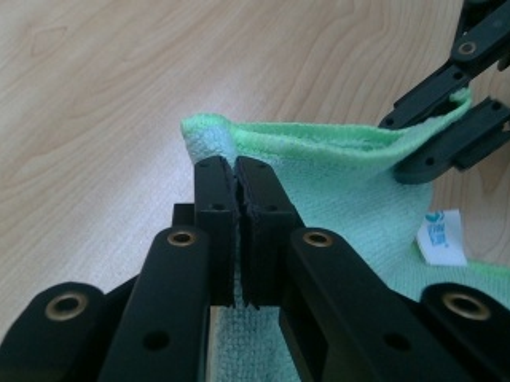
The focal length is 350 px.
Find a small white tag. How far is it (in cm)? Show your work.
Location: (440, 233)
Endpoints: (436, 212), (443, 264)
Apparent span = sqrt((443 - 436)^2 + (264 - 212)^2) = 52 px
Physical span ≈ 2.8 cm
Distance = focal length * physical span / apparent span = 350 * 2.8 / 52 = 18.8 cm
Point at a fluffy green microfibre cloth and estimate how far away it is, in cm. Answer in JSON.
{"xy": [332, 161], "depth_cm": 12.2}
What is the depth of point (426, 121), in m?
0.13
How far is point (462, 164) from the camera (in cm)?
13.2
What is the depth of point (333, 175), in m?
0.13
